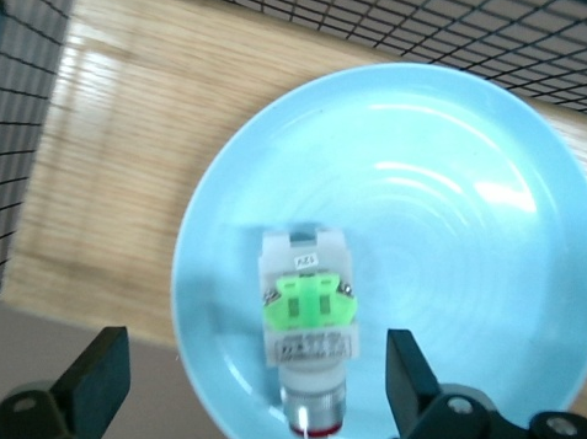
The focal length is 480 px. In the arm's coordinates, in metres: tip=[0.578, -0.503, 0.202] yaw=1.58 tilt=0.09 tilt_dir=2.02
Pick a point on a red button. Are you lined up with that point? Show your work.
Red button: at (308, 340)
Spot straight below the gripper: (255, 316)
Offset right in the image: about 0.020 m
Offset up in the image: about -0.001 m
Image right, in the arm's axes = (cos(yaw), sin(yaw)) = (cos(1.58), sin(1.58)) = (-0.009, 1.000)
Image up, in the arm's axes = (-sin(yaw), cos(yaw)) = (-1.000, -0.009)
Move = offset right * image right + offset up * image up = 0.020 * (-0.009, 1.000) + (-0.001) * (-1.000, -0.009) = (0.001, 0.020) m
New position = tip + move = (0.578, -0.503) + (0.001, 0.020) = (0.579, -0.483) m
Length of the move = sqrt(0.001^2 + 0.020^2) = 0.02002 m
Lined up (within 0.02 m)? 0.02002 >= 0.02, so no
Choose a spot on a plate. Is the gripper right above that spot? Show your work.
Plate: at (479, 249)
Spot straight below the gripper: (255, 316)
Offset right in the image: about 0.100 m
Offset up in the image: about 0.027 m
Image right, in the arm's axes = (cos(yaw), sin(yaw)) = (cos(1.58), sin(1.58)) = (-0.009, 1.000)
Image up, in the arm's axes = (-sin(yaw), cos(yaw)) = (-1.000, -0.009)
Move = offset right * image right + offset up * image up = 0.100 * (-0.009, 1.000) + 0.027 * (-1.000, -0.009) = (-0.028, 0.100) m
New position = tip + move = (0.578, -0.503) + (-0.028, 0.100) = (0.550, -0.403) m
Length of the move = sqrt((-0.028)^2 + 0.100^2) = 0.104 m
Lined up (within 0.02 m)? 0.104 >= 0.02, so no
